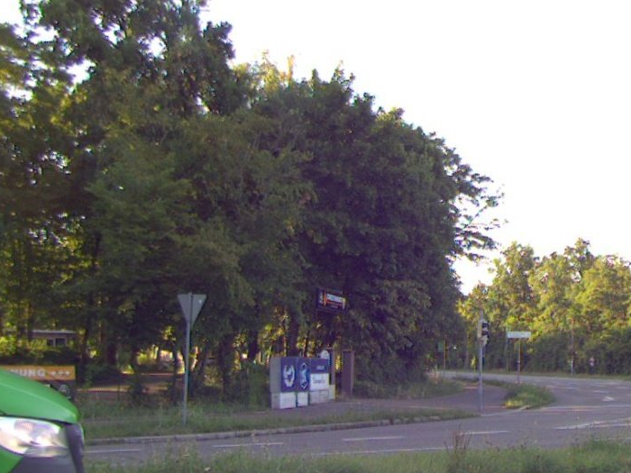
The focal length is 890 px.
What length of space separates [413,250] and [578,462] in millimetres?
31634

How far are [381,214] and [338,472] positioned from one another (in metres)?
31.6

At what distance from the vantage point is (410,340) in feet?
140

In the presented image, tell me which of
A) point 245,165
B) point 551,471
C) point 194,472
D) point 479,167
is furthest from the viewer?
point 479,167

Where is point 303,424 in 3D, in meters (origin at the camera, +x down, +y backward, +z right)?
(4.16, -20.34, -0.27)

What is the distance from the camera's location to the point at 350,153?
127 ft

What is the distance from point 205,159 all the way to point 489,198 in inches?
1675

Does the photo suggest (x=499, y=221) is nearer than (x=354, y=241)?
No

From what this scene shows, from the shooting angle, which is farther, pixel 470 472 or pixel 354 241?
pixel 354 241

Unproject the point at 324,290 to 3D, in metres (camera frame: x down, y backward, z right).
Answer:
(2.07, -35.46, 0.42)

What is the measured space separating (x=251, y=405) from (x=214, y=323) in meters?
2.53

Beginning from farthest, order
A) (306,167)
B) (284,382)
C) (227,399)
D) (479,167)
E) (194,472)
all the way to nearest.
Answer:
(479,167) → (306,167) → (284,382) → (227,399) → (194,472)

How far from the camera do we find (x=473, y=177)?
6884cm

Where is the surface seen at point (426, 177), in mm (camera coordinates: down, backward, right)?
(-2814, -44672, 5621)

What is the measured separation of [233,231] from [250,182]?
200 inches

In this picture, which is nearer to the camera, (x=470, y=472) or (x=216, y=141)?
(x=470, y=472)

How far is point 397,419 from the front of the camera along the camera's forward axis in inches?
849

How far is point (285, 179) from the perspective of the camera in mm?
32741

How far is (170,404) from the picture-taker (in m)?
23.7

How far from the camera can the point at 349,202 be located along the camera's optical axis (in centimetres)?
4261

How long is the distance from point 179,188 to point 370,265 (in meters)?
11.1

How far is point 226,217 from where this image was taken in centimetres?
2838

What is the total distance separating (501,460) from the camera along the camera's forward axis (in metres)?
9.09
